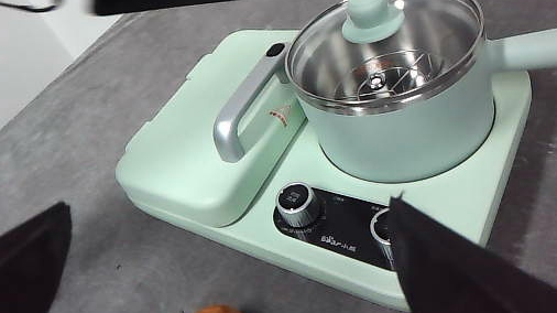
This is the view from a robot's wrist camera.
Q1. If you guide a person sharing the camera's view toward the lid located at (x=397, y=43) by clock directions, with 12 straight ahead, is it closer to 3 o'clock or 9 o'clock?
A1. 3 o'clock

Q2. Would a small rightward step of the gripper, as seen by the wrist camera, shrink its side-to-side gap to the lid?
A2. yes

